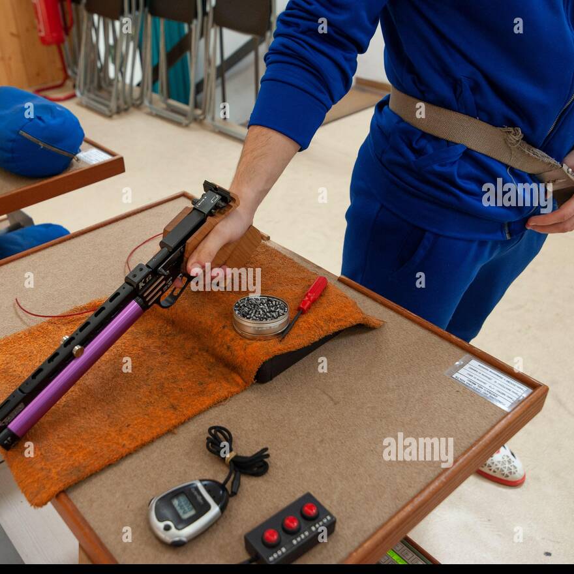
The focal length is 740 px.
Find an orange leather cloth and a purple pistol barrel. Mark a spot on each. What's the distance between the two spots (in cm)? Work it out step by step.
Orange leather cloth: pixel (154, 379), depth ~ 82.1 cm
Purple pistol barrel: pixel (75, 370), depth ~ 77.1 cm
Difference in the image plane ~ 7.8 cm
Depth difference = 82.1 - 77.1 = 5.0 cm
Total distance = sqrt(difference in the image plane**2 + depth difference**2) = sqrt(7.8**2 + 5.0**2) = 9.3 cm
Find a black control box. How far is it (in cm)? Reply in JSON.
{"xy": [290, 531], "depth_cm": 68.3}
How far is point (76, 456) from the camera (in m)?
0.744
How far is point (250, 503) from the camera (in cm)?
71.5
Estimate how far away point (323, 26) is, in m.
0.800
